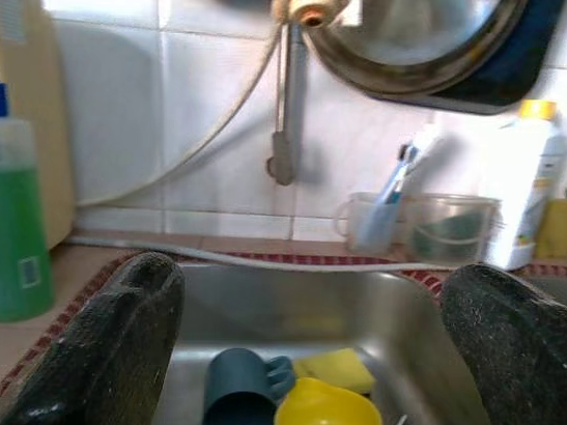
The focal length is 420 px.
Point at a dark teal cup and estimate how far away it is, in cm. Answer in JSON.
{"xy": [238, 396], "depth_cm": 47.0}
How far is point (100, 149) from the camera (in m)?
0.572
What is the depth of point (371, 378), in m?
0.540
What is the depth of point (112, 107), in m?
0.556
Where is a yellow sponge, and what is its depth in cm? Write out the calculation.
Pixel: (339, 365)
Edges: (303, 357), (372, 375)
Size in pixels = √((372 - 303)² + (375 - 357)²) = 71 px
Real size ≈ 9.5 cm
Depth = focal length · real size / size in pixels = 420 · 9.5 / 71 = 56.2 cm
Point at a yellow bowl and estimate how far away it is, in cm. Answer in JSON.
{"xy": [329, 417], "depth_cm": 44.4}
